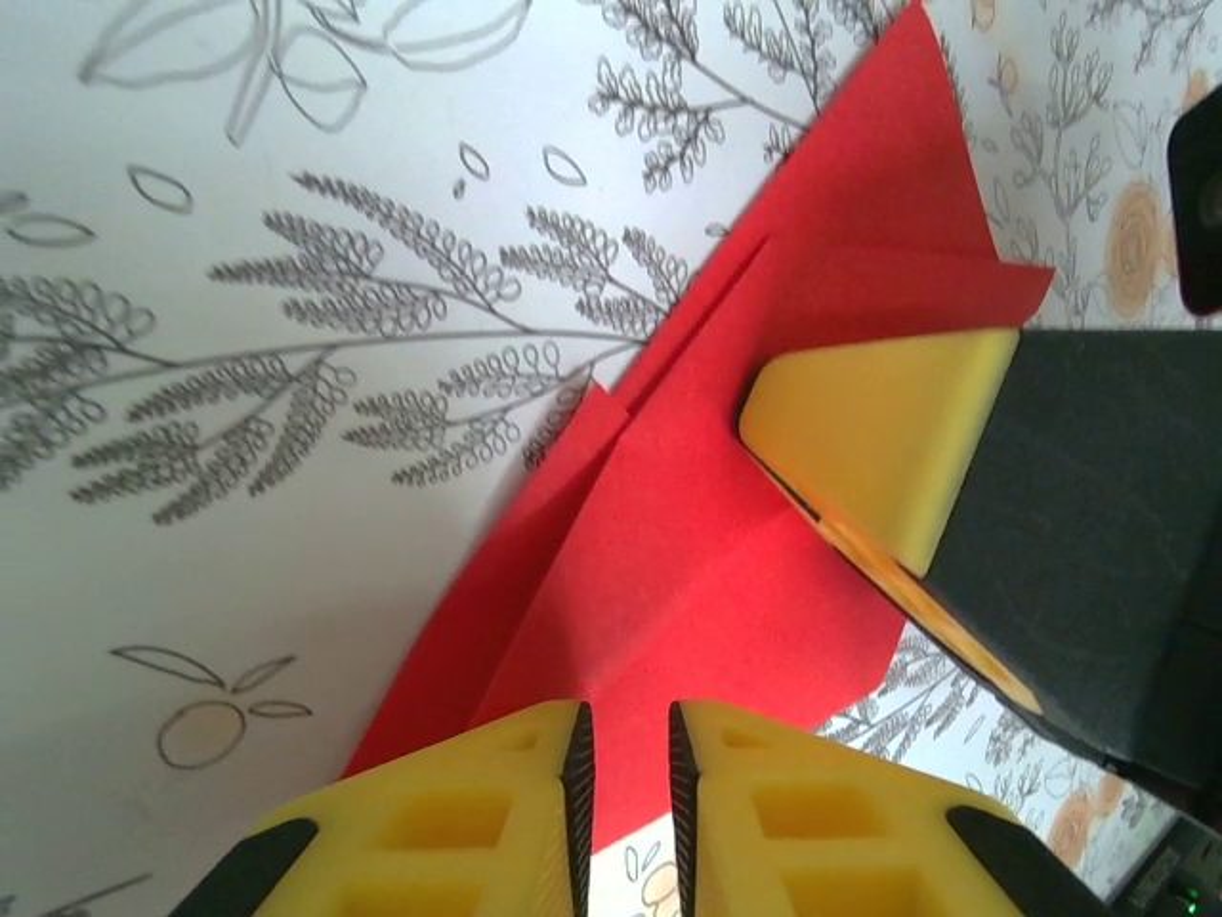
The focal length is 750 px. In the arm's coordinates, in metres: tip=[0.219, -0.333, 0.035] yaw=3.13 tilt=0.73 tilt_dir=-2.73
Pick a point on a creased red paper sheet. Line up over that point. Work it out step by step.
Creased red paper sheet: at (652, 574)
Spot straight below the gripper: (550, 679)
Error right in the picture ≈ 0.019 m
Error up in the picture ≈ 0.012 m
Picture right, in the arm's axes = (cos(yaw), sin(yaw)) = (cos(3.13), sin(3.13)) = (-1.000, 0.012)
Picture up, in the arm's axes = (-sin(yaw), cos(yaw)) = (-0.012, -1.000)
Move = error right × picture right + error up × picture up = 0.019 × (-1.000, 0.012) + 0.012 × (-0.012, -1.000) = (-0.019, -0.012) m
Goal = tip + move = (0.219, -0.333) + (-0.019, -0.012) = (0.200, -0.345) m
Distance to move = √((-0.019)² + (-0.012)²) = 0.022 m
Lined up already (within 0.02 m)? 0.022 ≥ 0.02, so no
